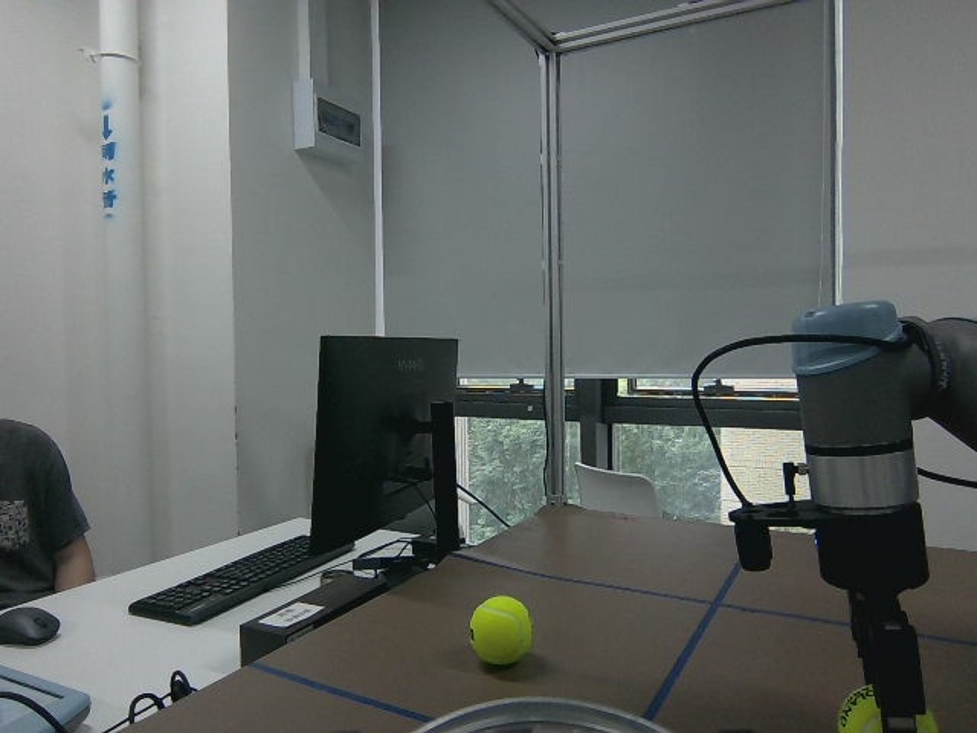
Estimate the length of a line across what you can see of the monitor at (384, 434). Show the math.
True size ≈ 30.9 cm
Edges: (384, 526), (386, 337)
Apparent size = √((386 − 384)² + (526 − 337)²) = 189 px
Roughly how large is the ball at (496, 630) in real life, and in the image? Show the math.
True size ≈ 6.3 cm
Edges: (470, 630), (532, 630)
Apparent size = 532 − 470 = 62 px
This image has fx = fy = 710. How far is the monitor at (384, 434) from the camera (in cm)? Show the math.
Depth = focal length × true size / apparent size = 710 × 30.9 / 189 = 116.1 cm
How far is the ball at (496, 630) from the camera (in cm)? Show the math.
Depth = focal length × true size / apparent size = 710 × 6.3 / 62 = 72.1 cm
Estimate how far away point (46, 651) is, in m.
0.987
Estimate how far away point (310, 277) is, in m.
2.543
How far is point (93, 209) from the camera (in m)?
2.315
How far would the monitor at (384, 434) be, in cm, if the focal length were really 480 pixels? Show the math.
Depth = focal length × true size / apparent size = 480 × 30.9 / 189 = 78.5 cm
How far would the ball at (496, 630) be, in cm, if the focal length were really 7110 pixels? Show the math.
Depth = focal length × true size / apparent size = 7110 × 6.3 / 62 = 722.5 cm
